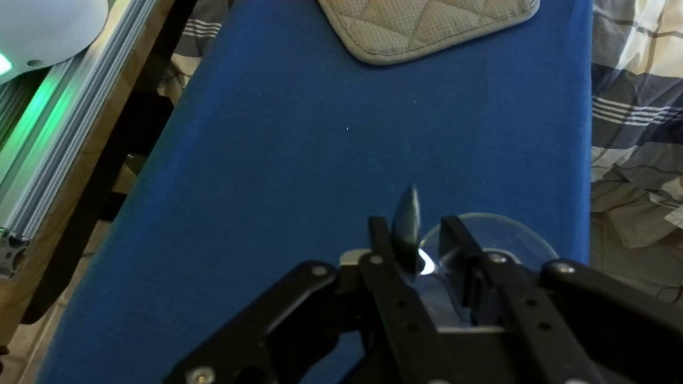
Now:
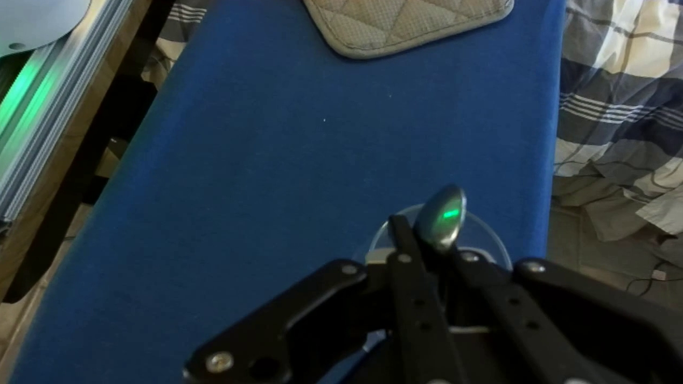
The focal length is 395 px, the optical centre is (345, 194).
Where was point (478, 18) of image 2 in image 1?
[503, 19]
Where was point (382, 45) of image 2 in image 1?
[404, 50]
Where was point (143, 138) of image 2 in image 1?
[162, 152]
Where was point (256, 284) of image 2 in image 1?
hidden
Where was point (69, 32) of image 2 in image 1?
[87, 47]
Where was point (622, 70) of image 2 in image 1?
[647, 71]
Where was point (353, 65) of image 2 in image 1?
[374, 72]
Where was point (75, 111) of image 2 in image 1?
[93, 126]
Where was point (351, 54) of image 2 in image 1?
[372, 60]
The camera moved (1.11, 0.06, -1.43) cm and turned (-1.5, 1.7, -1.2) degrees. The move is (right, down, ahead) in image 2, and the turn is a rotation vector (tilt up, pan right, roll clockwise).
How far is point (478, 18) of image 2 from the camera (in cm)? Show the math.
In image 1: (503, 19)
Lens distortion: small
With the camera's turn undone = (503, 19) rotated by (1.5, -1.7, 1.2) degrees = (495, 12)
Parallax in x = 495 - 478 = 17 px
Pixels from centre = 495 - 345 = 150 px
Depth = (focal length · move right - pixels from centre · move ahead) / parallax = (395 · 1.11 - 150 · (-1.43)) / 17 = (438.45 - (-214.5)) / 17 = 652.95 / 17 = 38.4 cm
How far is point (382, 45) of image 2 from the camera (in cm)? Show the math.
In image 1: (404, 50)
Lens distortion: small
With the camera's turn undone = (404, 50) rotated by (1.5, -1.7, 1.2) degrees = (396, 40)
Parallax in x = 396 - 382 = 14 px
Pixels from centre = 396 - 345 = 51 px
Depth = (focal length · move right - pixels from centre · move ahead) / parallax = (395 · 1.11 - 51 · (-1.43)) / 14 = (438.45 - (-72.93)) / 14 = 511.38 / 14 = 36.5 cm
